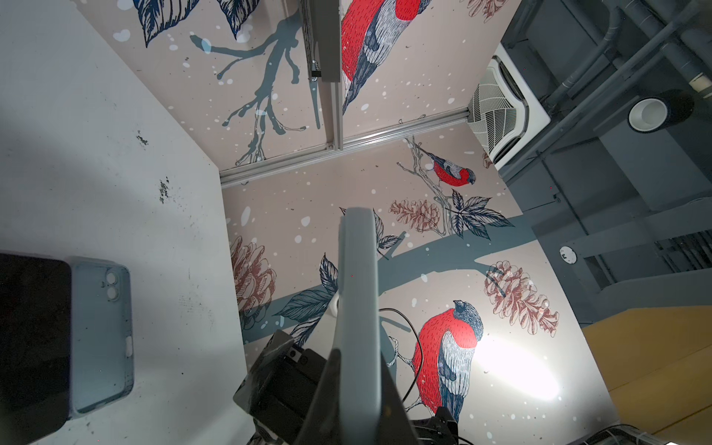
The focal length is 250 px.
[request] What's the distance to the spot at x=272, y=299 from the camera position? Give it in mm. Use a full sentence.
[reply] From the viewpoint of this photo, the spot at x=272, y=299 is 759 mm away.
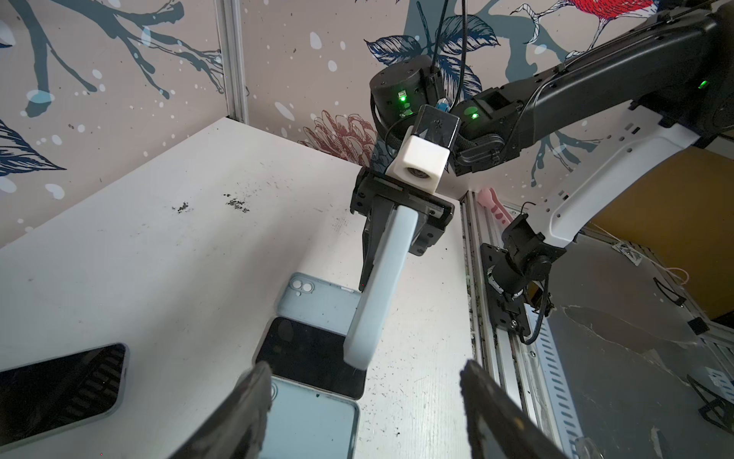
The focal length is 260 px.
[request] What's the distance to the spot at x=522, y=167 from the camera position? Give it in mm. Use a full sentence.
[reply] From the viewpoint of this photo, the spot at x=522, y=167 is 698 mm away.
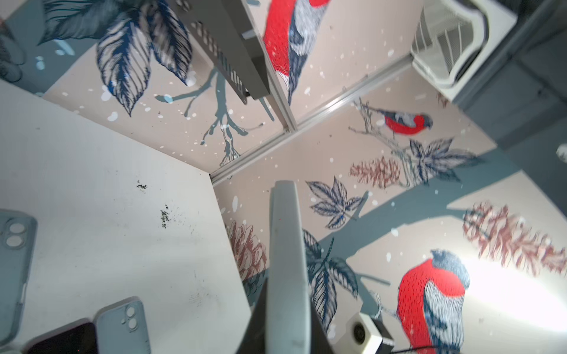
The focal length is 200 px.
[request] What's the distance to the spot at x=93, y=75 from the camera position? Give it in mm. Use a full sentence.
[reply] From the viewpoint of this photo, the spot at x=93, y=75 is 411 mm away.
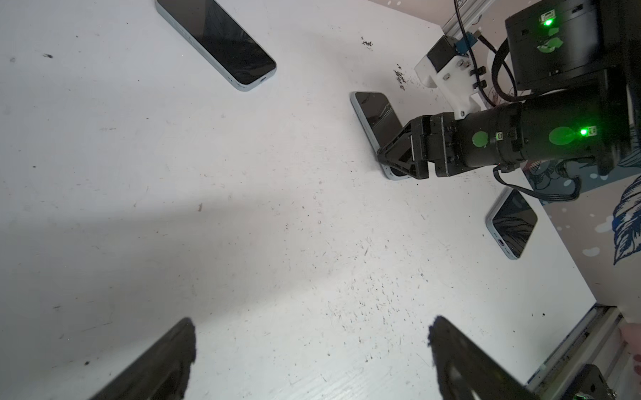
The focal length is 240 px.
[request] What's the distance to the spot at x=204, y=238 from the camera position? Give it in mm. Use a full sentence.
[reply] From the viewpoint of this photo, the spot at x=204, y=238 is 216 mm away.
